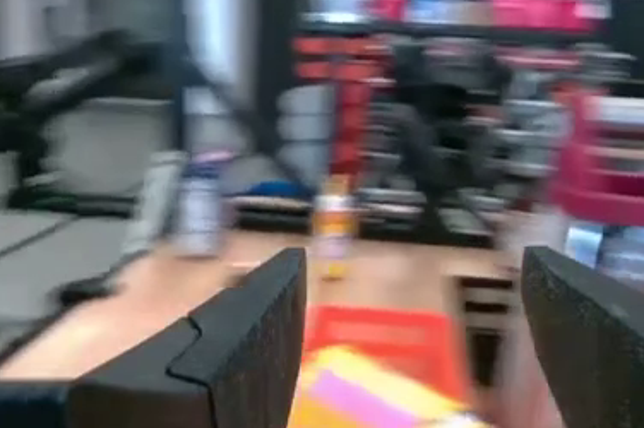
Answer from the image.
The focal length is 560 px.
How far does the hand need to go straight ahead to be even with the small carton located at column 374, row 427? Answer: 0.065 m
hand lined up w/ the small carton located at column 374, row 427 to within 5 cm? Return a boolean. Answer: false
